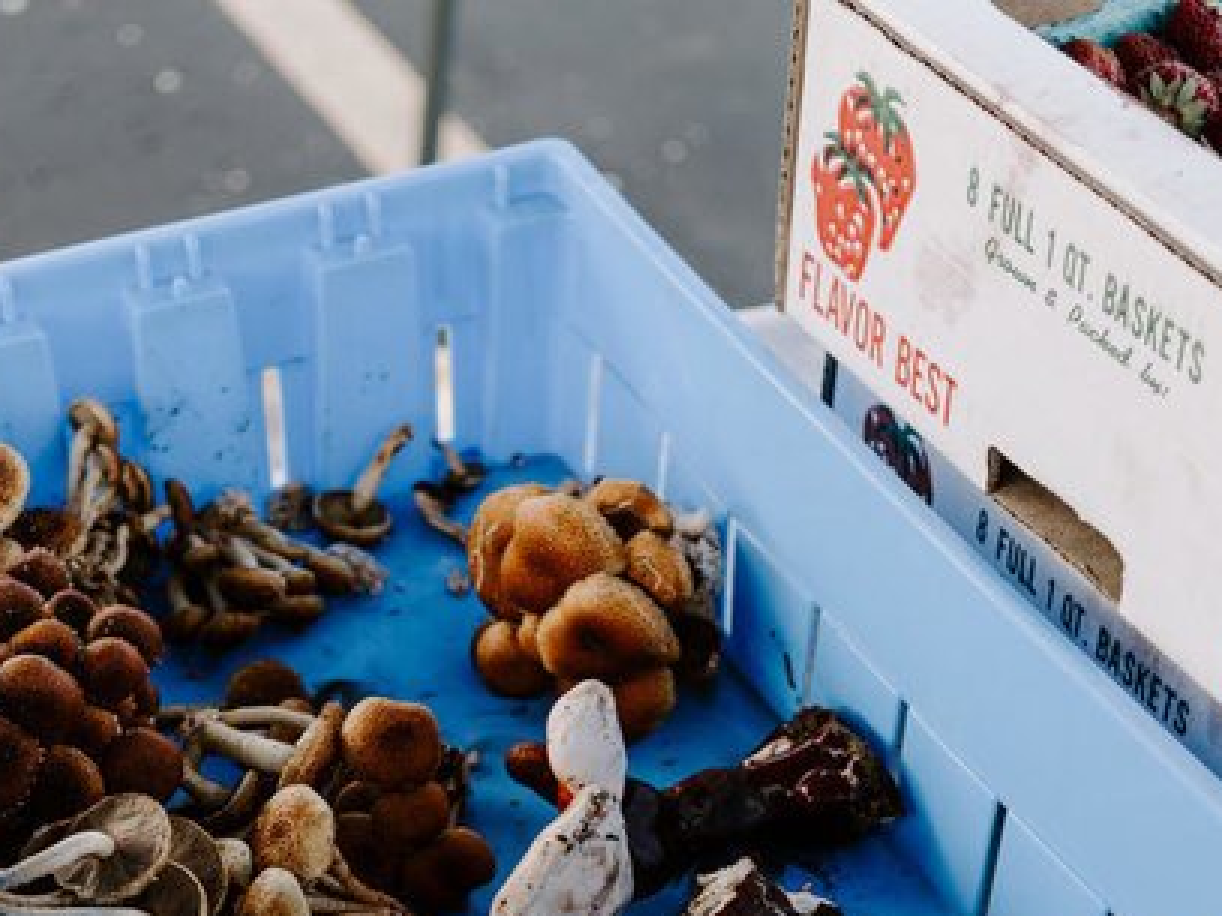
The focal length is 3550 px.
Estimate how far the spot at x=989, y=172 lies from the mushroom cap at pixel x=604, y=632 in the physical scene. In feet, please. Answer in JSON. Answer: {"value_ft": 0.8}
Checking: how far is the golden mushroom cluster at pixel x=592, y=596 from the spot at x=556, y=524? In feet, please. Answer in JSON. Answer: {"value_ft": 0.1}
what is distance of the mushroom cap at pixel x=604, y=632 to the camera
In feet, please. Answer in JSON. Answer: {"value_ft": 4.3}
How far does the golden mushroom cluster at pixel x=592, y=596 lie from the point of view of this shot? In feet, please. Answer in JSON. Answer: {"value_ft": 4.2}
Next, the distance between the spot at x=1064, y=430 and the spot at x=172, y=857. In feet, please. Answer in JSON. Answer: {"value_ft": 1.1}
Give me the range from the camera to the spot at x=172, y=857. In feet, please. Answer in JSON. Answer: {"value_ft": 3.8}
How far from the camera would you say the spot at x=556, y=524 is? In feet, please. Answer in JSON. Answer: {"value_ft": 4.3}
